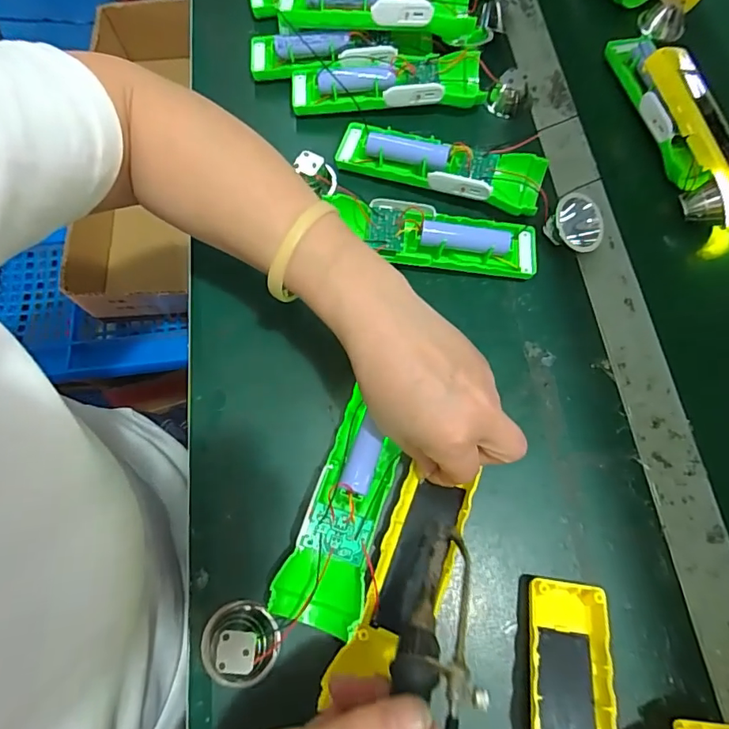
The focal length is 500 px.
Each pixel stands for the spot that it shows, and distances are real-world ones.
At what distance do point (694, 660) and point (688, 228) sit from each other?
1.051ft

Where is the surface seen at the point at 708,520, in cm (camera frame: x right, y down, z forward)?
(22.2, 10.0, 32.5)

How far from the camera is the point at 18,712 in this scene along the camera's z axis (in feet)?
0.593

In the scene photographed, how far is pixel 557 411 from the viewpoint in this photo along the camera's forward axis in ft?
1.140

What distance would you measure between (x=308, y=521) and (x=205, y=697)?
0.113 meters

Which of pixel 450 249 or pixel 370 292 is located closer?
pixel 370 292

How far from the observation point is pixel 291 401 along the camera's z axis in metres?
0.345

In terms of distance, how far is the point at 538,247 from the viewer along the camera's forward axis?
0.387m

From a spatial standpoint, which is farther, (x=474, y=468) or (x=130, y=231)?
(x=130, y=231)

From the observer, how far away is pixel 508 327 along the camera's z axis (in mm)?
366

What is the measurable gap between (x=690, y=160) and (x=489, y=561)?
1.189 feet

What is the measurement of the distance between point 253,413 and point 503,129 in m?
0.334

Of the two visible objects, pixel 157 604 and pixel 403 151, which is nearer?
pixel 157 604

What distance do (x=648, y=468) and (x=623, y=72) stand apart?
0.356 meters

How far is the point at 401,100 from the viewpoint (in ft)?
1.348

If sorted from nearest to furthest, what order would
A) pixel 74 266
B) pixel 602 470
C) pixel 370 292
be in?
1. pixel 370 292
2. pixel 602 470
3. pixel 74 266

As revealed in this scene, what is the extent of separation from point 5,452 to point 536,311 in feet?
1.084

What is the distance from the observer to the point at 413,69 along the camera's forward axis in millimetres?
407

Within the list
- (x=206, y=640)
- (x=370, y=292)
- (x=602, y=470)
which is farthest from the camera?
(x=602, y=470)

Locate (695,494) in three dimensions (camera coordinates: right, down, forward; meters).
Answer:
(0.217, 0.085, 0.330)

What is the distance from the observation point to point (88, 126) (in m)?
0.235

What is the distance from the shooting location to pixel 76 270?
1.812ft

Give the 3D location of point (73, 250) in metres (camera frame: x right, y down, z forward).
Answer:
(-0.318, -0.125, 0.538)
